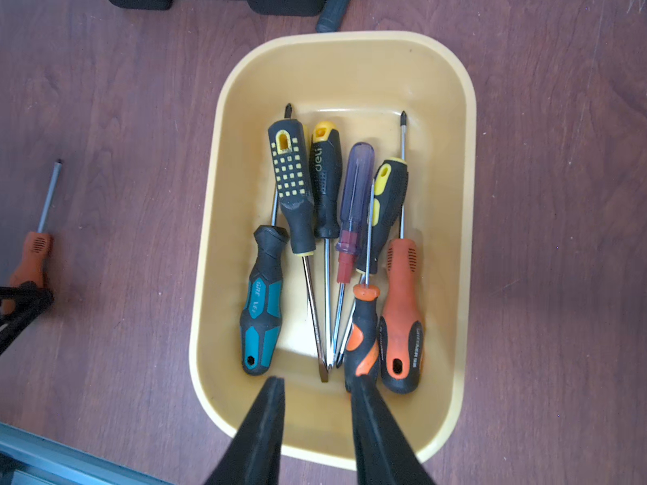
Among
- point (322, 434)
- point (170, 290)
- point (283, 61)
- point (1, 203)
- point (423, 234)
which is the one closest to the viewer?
point (322, 434)

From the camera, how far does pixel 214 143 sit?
0.596 ft

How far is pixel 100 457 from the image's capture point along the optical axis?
0.826 feet

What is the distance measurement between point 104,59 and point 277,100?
216 mm

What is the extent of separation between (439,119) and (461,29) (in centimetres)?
10.0

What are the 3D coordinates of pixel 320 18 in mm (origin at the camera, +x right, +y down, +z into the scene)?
(-3, -189, 244)

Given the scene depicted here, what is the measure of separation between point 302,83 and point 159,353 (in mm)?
253

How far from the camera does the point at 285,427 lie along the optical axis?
0.175 meters

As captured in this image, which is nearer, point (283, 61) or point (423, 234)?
point (283, 61)

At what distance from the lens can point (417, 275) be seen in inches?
8.35

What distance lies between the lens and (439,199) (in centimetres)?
20.0

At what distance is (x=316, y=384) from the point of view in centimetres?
21.6

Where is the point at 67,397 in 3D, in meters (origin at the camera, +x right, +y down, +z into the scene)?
(-0.245, 0.139, 0.258)

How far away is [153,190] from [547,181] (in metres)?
0.345

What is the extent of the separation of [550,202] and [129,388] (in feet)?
1.283

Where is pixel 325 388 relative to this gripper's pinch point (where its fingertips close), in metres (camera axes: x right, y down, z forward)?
(0.002, 0.057, 0.119)

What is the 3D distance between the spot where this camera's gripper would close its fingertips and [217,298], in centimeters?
12.1

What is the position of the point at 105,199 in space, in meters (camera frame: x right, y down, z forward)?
(-0.218, -0.041, 0.268)

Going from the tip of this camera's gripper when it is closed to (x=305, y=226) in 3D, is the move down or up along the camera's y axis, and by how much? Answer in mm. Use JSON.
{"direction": "up", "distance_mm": 60}

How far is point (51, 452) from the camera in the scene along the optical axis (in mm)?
260

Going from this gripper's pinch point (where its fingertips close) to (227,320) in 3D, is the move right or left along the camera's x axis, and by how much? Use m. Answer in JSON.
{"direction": "left", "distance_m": 0.071}

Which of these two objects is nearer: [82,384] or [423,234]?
[423,234]

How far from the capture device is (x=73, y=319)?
10.35 inches

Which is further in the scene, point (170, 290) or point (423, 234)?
point (170, 290)

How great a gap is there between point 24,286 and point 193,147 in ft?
0.679

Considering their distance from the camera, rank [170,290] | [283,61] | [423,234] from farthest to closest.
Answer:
[170,290], [423,234], [283,61]

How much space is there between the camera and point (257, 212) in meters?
0.235
